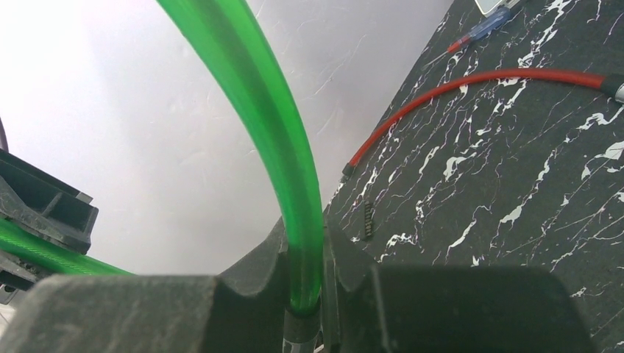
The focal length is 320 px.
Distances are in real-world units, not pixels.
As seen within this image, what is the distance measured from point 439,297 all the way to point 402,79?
2.372 ft

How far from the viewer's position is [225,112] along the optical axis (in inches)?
26.66

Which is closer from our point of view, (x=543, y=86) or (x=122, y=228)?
(x=543, y=86)

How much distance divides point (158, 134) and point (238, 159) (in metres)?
0.174

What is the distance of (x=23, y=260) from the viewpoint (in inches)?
6.07

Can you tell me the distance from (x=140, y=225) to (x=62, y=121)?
0.880 feet

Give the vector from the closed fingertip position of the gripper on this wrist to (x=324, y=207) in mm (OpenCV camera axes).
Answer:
(32, 49, 625)

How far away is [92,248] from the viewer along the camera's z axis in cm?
74.1

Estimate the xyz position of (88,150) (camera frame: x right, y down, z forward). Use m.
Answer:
(-0.458, -0.060, 0.646)

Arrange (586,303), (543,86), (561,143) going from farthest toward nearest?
(543,86) > (561,143) > (586,303)

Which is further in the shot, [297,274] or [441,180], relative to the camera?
[441,180]

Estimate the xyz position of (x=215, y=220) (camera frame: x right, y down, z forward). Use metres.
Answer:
(-0.237, 0.101, 0.784)

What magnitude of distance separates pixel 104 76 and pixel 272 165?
670 millimetres

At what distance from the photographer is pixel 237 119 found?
68.9 centimetres

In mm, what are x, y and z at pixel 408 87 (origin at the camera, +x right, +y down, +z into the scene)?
(196, -190, 654)

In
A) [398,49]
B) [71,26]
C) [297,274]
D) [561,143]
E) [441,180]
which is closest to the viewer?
[297,274]

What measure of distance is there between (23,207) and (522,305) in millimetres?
217

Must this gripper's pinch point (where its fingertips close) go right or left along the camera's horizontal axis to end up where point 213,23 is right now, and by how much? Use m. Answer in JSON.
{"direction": "left", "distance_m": 0.017}

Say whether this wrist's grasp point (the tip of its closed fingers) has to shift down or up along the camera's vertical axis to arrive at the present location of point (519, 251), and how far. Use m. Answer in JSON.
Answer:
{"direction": "down", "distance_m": 0.059}

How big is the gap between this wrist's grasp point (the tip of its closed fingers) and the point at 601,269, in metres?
0.296

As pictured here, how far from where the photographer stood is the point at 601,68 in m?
0.343

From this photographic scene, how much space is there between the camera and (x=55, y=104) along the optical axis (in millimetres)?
597

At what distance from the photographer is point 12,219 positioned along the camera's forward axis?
15.9cm

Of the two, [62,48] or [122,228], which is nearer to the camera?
[62,48]

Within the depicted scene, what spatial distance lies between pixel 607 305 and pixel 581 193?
106 millimetres

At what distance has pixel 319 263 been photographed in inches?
4.15

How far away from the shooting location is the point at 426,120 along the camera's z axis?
1.846 feet
